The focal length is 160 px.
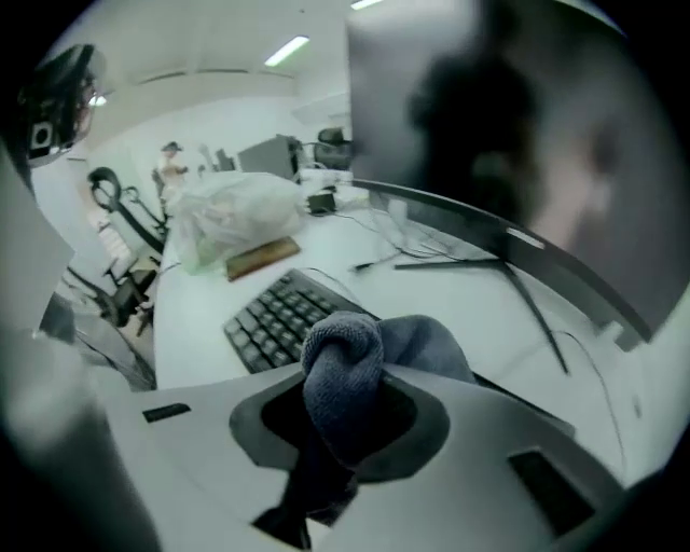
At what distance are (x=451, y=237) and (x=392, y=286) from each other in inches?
8.82

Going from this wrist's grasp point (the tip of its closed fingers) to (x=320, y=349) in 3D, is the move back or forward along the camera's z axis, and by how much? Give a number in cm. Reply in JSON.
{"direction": "back", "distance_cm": 2.7}

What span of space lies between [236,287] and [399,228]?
0.367m

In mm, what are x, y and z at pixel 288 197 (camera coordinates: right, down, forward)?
(-124, -173, 329)

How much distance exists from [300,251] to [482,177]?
0.319m

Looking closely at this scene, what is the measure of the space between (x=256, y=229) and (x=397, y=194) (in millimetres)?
277

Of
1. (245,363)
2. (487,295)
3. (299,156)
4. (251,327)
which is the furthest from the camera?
(299,156)

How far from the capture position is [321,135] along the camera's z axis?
1.356 meters

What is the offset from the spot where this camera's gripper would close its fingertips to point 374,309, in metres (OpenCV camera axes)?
(0.046, -0.009, 0.103)

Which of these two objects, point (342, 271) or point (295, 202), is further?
point (295, 202)

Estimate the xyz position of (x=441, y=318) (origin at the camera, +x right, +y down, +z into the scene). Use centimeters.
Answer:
(12.7, 5.6, 19.2)

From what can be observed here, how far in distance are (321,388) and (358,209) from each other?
1.583 ft

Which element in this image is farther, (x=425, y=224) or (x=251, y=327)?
(x=425, y=224)

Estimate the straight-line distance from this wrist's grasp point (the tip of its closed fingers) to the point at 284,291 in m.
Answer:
0.132

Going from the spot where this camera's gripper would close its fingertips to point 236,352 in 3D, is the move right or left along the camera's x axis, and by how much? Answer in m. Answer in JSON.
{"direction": "left", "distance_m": 0.115}

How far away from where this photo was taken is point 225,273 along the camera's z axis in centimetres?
26.1

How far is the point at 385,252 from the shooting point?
0.996 feet

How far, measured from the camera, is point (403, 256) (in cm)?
29.5

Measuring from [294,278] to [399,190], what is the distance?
0.723 ft

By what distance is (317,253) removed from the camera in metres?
0.307

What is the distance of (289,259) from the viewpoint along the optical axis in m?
0.298

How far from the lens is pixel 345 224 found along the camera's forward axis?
399 mm

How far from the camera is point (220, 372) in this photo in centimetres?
14.4

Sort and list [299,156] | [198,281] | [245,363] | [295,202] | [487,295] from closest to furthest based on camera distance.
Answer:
[245,363] < [487,295] < [198,281] < [295,202] < [299,156]

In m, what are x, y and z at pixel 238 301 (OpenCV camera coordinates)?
(-0.162, 0.038, 0.223)

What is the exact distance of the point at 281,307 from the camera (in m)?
0.191

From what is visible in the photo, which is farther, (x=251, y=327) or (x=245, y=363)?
(x=251, y=327)
